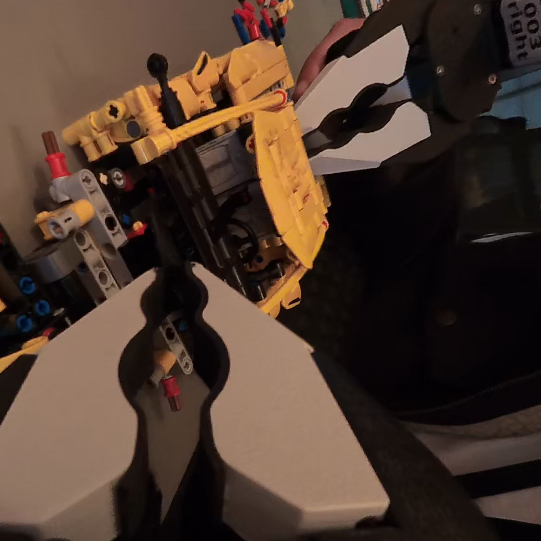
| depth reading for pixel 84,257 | 138 millimetres |
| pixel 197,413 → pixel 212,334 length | 135 millimetres |
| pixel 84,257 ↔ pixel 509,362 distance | 335 millimetres |
